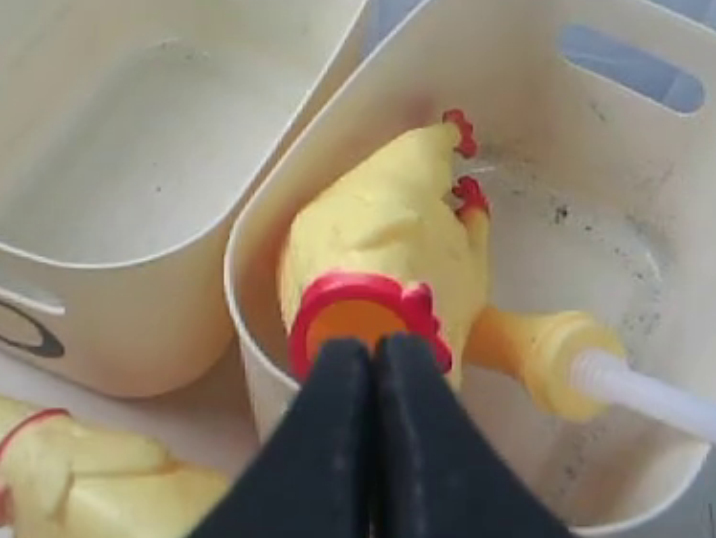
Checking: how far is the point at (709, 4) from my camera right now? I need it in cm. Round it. 54
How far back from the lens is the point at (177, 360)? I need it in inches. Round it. 17
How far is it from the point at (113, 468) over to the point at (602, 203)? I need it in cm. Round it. 30
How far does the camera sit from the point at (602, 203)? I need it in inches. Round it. 21
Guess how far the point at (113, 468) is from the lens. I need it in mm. 364
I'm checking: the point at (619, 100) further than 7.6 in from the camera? Yes
